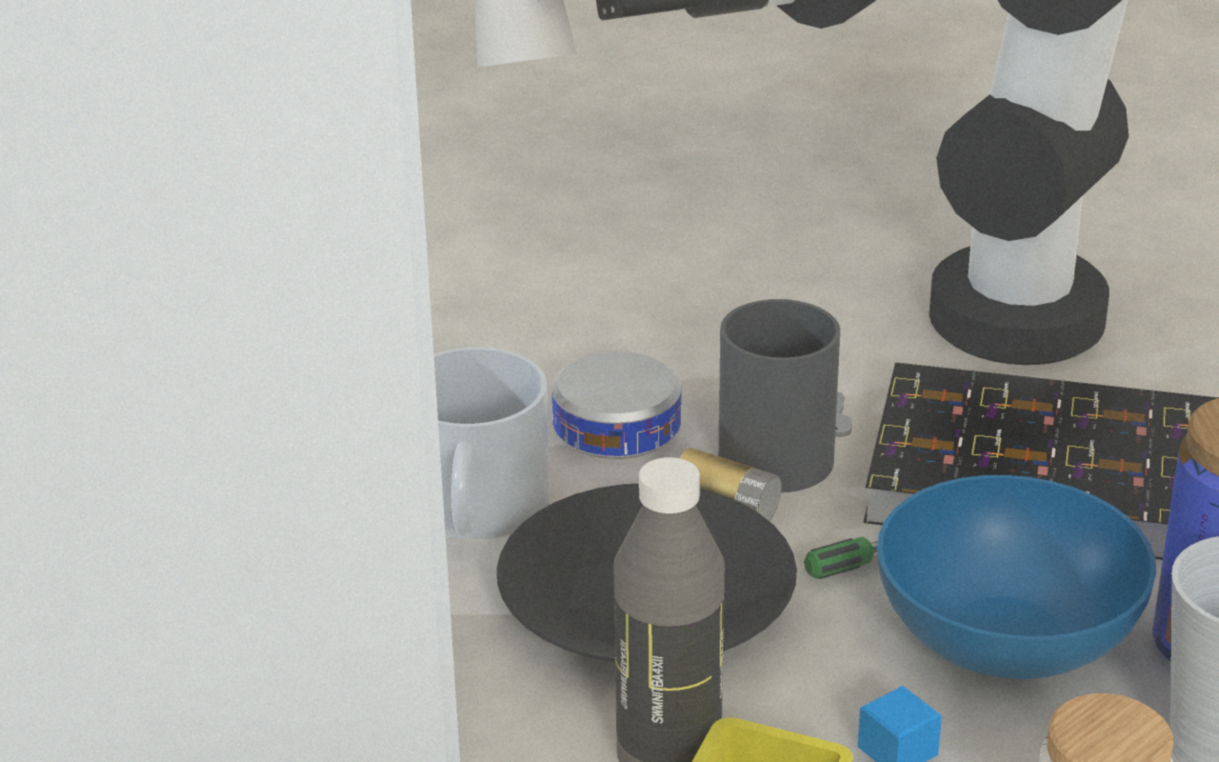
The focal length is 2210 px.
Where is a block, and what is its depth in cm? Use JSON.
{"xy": [899, 728], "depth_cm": 116.4}
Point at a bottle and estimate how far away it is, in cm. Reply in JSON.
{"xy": [668, 621], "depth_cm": 111.3}
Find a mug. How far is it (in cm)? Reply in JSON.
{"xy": [778, 392], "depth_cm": 136.2}
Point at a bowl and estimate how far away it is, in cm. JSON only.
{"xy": [1014, 573], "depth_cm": 131.1}
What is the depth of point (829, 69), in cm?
195.3
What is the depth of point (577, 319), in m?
1.59
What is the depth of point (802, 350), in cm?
142.4
